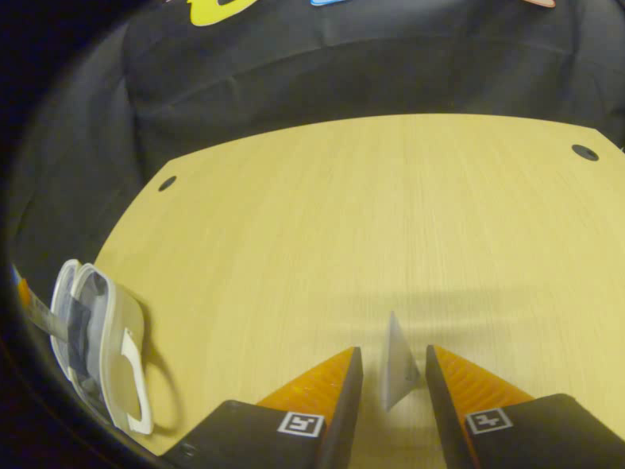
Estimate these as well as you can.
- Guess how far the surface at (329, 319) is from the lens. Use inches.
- Maybe 7.5 in.
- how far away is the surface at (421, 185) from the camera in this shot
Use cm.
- Maybe 25.8 cm.
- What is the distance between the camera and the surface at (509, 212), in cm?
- Looks like 19.6 cm.
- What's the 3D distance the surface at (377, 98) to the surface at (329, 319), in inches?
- ~22.7 in
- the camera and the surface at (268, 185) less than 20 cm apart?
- No.
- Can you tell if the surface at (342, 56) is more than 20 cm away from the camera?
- Yes.
